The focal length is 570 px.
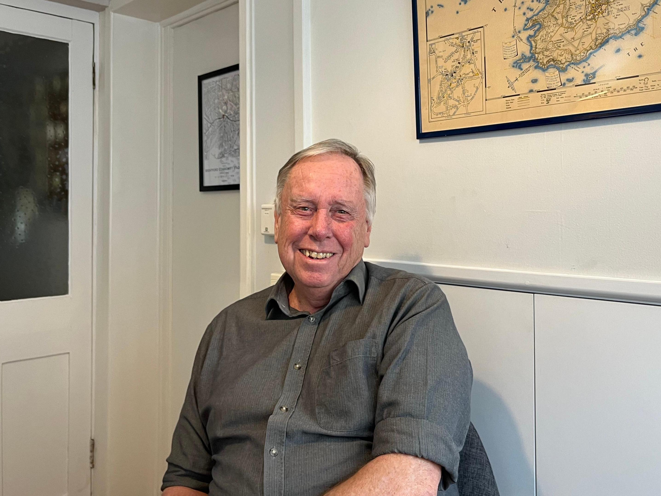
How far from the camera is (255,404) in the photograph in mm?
1230

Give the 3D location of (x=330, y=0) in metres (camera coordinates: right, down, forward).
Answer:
(0.00, -0.73, 1.67)

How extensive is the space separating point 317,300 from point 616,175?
2.31 ft

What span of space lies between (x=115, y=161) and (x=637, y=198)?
6.77ft

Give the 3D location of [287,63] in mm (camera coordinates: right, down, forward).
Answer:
(-137, -589, 1814)

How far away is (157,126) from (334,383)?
1.85 m

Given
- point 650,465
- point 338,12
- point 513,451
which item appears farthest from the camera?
point 338,12

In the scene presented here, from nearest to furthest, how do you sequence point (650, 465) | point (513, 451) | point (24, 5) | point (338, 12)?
point (650, 465) < point (513, 451) < point (338, 12) < point (24, 5)

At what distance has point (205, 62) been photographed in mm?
2386

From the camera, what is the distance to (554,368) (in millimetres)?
1204

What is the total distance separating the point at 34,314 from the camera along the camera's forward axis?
2.36 m

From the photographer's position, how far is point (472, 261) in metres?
1.35

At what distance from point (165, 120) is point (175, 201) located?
37 centimetres

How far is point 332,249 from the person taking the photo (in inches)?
50.3

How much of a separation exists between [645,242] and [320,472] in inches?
30.8

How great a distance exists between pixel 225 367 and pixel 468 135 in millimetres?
803

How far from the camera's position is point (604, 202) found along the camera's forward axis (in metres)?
1.14

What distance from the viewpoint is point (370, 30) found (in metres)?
1.57

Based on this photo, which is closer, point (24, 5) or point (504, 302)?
point (504, 302)

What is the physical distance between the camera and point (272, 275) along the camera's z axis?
1844 mm

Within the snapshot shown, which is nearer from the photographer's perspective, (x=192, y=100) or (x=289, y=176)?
(x=289, y=176)

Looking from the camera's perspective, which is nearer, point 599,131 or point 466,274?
point 599,131

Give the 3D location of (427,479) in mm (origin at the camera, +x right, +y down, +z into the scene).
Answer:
(172, 407, 991)
